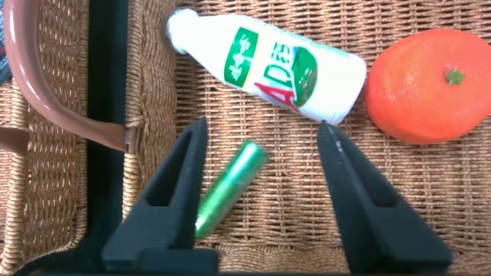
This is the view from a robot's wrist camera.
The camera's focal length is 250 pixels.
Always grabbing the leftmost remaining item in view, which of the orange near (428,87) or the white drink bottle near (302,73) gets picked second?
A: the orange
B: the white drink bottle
A
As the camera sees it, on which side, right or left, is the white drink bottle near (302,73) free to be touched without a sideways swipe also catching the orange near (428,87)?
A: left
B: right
A
